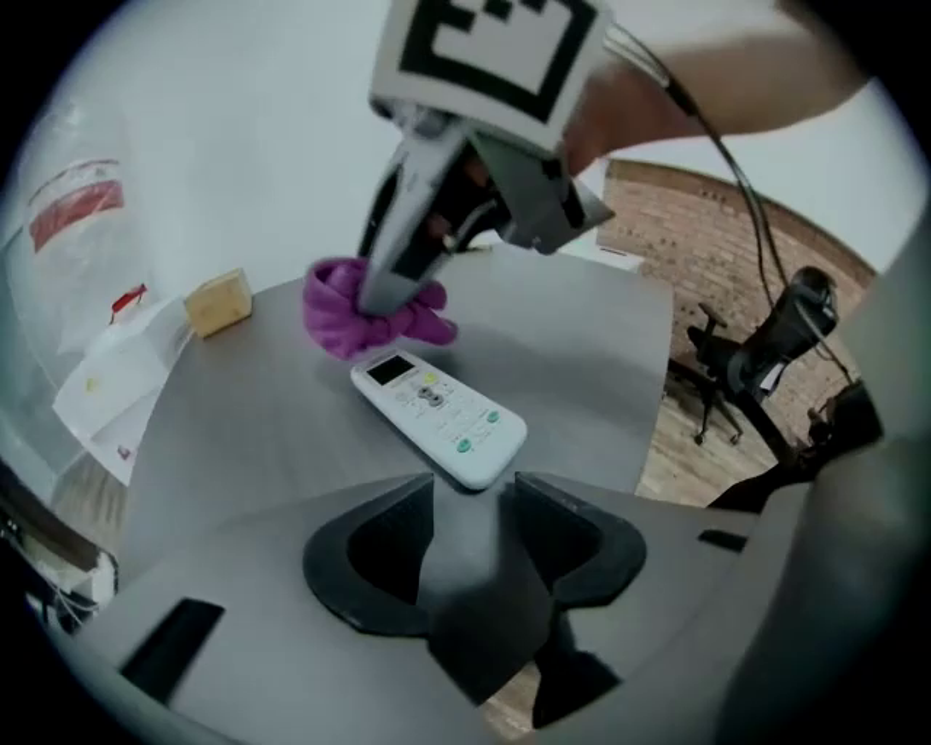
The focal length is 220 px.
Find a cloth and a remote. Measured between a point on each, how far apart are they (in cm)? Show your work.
Cloth: pixel (335, 325), depth ≈ 12.3 cm
Remote: pixel (460, 428), depth ≈ 11.9 cm
Difference in the image plane ≈ 9.9 cm
Depth difference = 12.3 - 11.9 = 0.4 cm
Total distance = √(difference in the image plane² + depth difference²) = √(9.9² + 0.4²) = 9.9 cm
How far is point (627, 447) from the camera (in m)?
0.127
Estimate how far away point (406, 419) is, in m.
0.124
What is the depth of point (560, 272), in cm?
51.0
